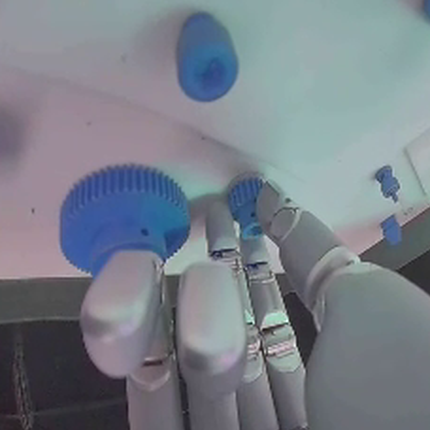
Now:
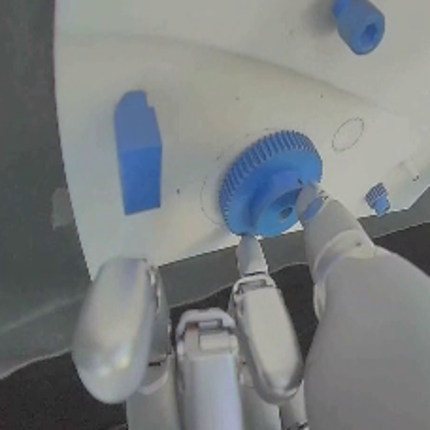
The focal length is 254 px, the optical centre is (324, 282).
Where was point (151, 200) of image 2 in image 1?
out of view
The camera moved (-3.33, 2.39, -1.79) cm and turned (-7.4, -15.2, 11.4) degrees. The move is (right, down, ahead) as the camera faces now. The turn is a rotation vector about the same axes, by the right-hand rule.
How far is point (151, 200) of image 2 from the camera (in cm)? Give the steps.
Same point in image 1: out of view, so can't triangulate
Depth ≈ 6.8 cm
